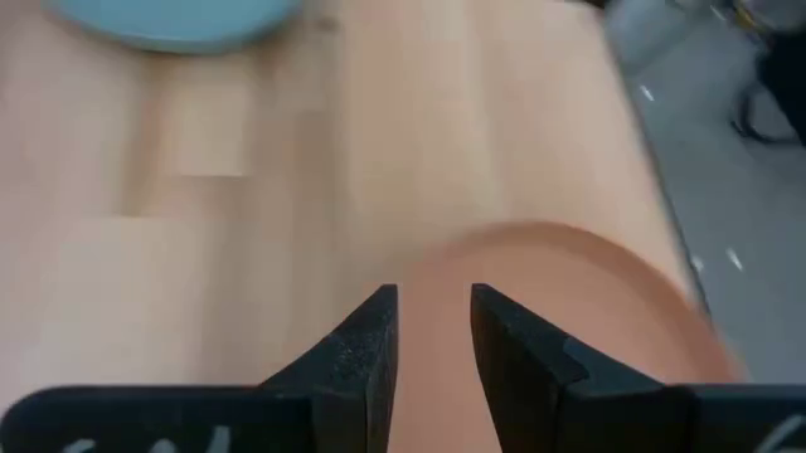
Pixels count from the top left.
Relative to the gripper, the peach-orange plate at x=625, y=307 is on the right.
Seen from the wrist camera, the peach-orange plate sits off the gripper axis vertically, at 1.9 inches down.
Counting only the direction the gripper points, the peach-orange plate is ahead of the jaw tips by 2.9 inches.
